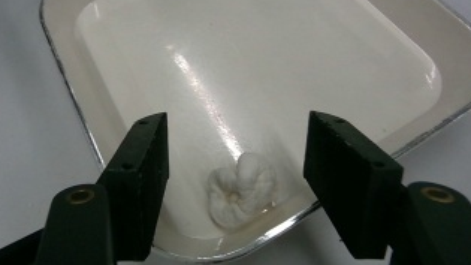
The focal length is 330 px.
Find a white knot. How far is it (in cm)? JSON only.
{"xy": [242, 192], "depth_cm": 11.2}
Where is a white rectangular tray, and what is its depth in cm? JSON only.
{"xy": [234, 32], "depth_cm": 15.4}
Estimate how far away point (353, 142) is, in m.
0.073
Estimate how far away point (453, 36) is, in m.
0.130
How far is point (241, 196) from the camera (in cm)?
11.3
